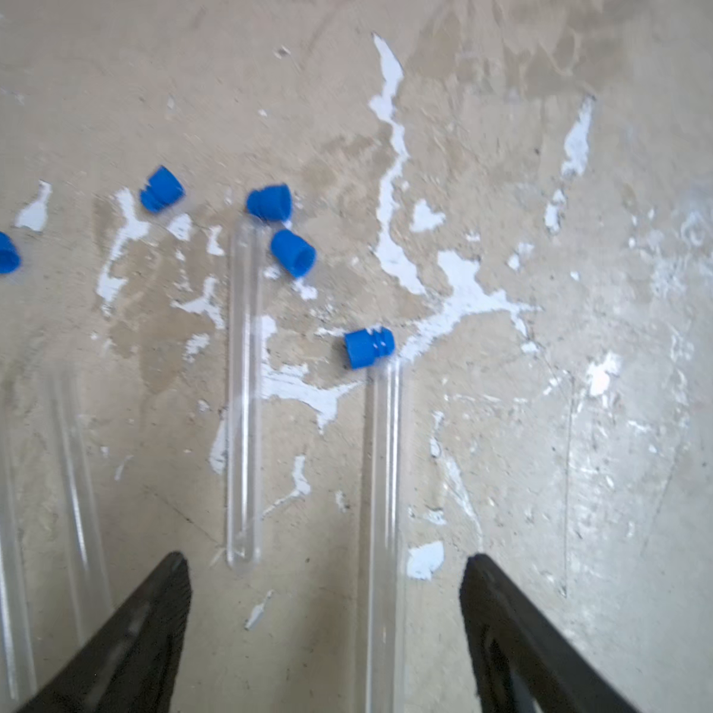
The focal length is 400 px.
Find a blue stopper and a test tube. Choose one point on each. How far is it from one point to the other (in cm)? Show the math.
Blue stopper: pixel (164, 191), depth ≈ 21.1 cm
Test tube: pixel (247, 246), depth ≈ 20.6 cm
Gap across the image ≈ 5.3 cm
Depth gap = 21.1 - 20.6 = 0.5 cm
Straight-line distance = √(gap across the image² + depth gap²) = √(5.3² + 0.5²) = 5.3 cm
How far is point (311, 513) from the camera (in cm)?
17.3
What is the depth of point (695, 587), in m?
0.143
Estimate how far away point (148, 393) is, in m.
0.199
